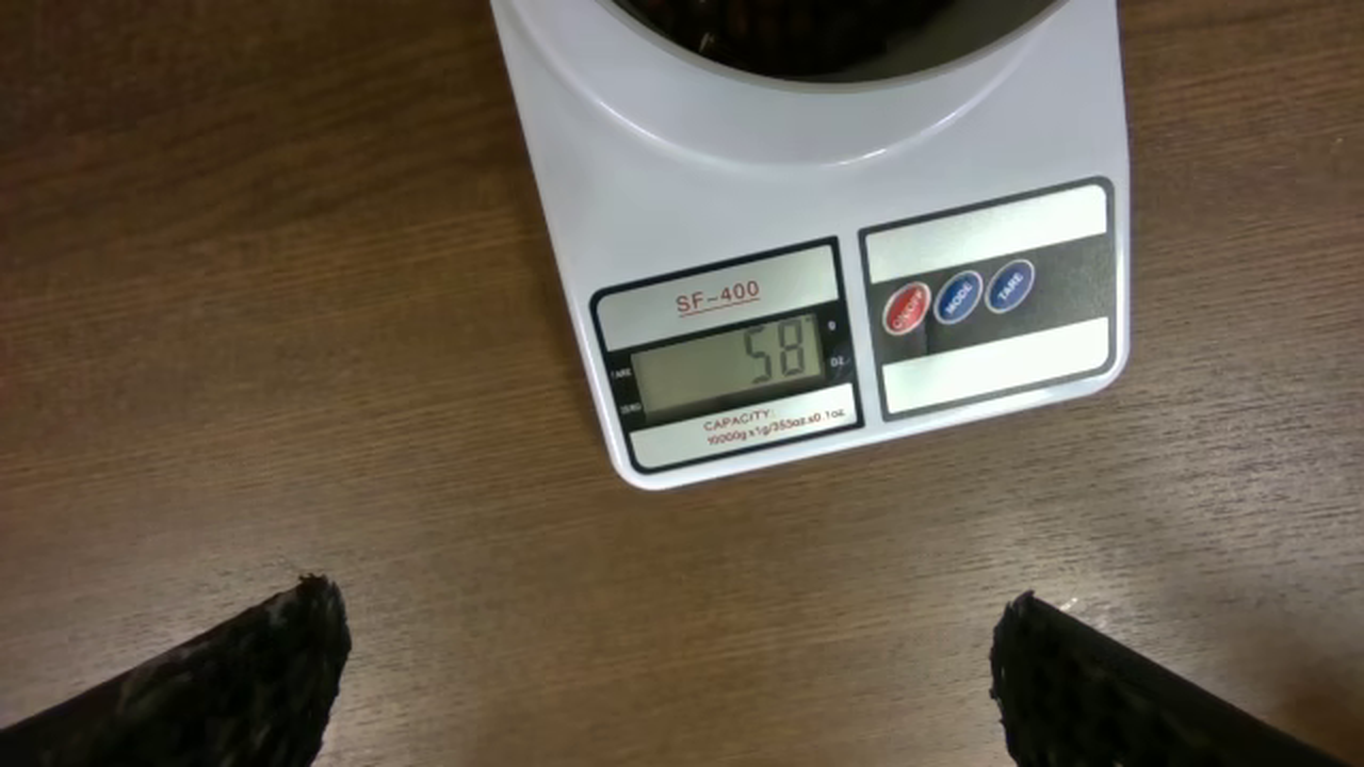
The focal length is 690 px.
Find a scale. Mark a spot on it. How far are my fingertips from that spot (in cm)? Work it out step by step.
Where the fingertips would meet: at (677, 629), depth ≈ 9.5 cm
Scale: at (840, 243), depth ≈ 18.4 cm
Forward = object depth - fingertip depth = 18.4 - 9.5 = 8.9 cm
Right of the fingertips ≈ 4.2 cm
Down from the fingertips ≈ -7.1 cm
Straight-line distance = √(forward² + right² + down²) = √(8.9² + 4.2² + (-7.1)²) = 12.1 cm
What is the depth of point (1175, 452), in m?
0.219
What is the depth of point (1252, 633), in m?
0.231
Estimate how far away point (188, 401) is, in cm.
21.4
